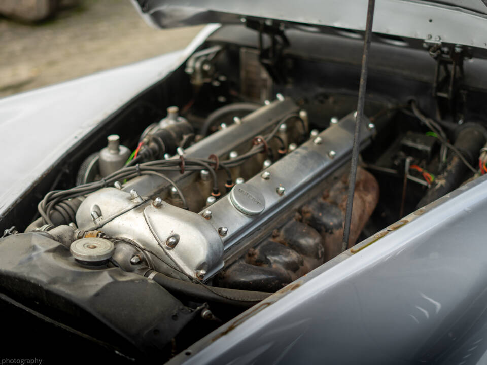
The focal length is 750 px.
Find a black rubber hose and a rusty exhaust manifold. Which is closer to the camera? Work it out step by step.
Black rubber hose: at (209, 294), depth ≈ 118.8 cm
Rusty exhaust manifold: at (305, 238), depth ≈ 146.0 cm
Depths: 118.8 < 146.0
Closer: black rubber hose
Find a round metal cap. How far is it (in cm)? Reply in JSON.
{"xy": [92, 249], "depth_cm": 115.3}
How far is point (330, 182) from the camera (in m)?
1.643
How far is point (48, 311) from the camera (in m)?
1.127
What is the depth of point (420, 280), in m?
1.183
